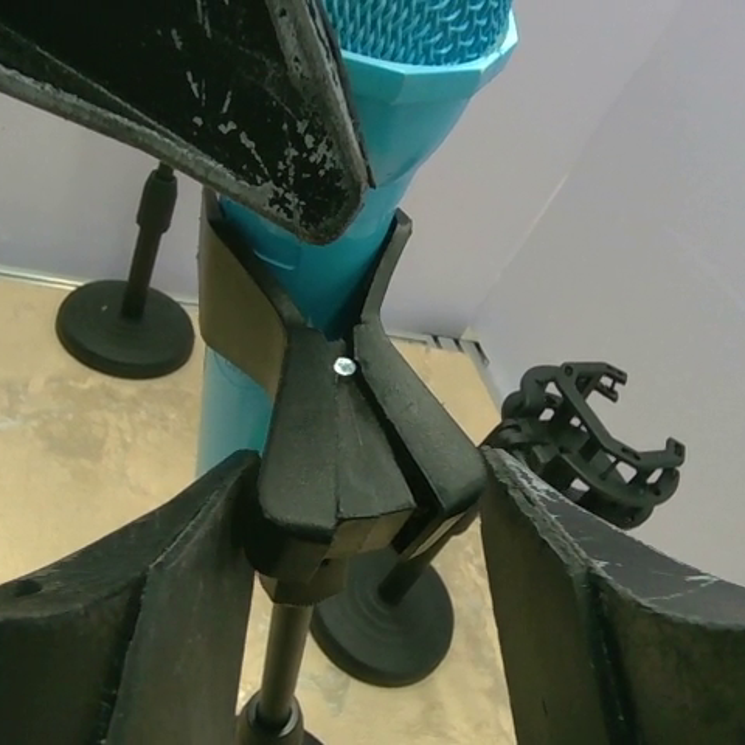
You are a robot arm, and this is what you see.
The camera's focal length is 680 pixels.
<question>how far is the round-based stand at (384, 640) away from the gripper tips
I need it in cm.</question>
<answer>32 centimeters.</answer>
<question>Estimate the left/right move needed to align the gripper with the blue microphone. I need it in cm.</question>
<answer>Right: 1 centimeter.</answer>
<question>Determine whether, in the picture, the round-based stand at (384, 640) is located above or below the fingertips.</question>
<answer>The round-based stand at (384, 640) appears below the fingertips in the picture.</answer>
